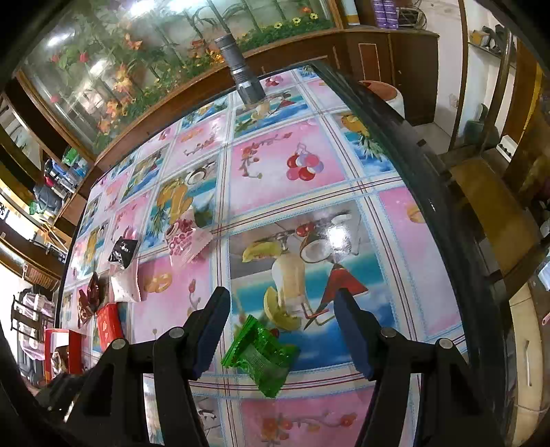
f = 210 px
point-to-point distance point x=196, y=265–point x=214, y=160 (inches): 6.3
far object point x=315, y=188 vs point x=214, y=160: point x=214, y=160
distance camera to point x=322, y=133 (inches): 9.1
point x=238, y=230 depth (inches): 7.9
